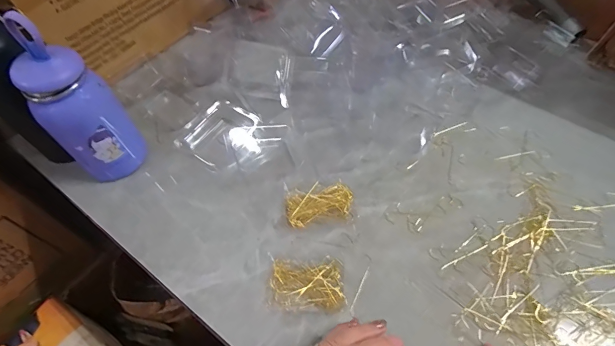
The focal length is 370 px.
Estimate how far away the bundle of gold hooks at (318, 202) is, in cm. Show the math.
Endpoints: (285, 210), (353, 195)
True size ≈ 7.5 cm
Size in pixels = √((353 - 285)² + (210 - 195)²) = 70 px
Distance = focal length · true size / size in pixels = 370 · 7.5 / 70 = 39.6 cm
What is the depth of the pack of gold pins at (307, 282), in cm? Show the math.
Endpoints: (269, 285), (343, 285)
True size ≈ 7.1 cm
Size in pixels = 343 - 269 = 74 px
Distance = focal length · true size / size in pixels = 370 · 7.1 / 74 = 35.5 cm
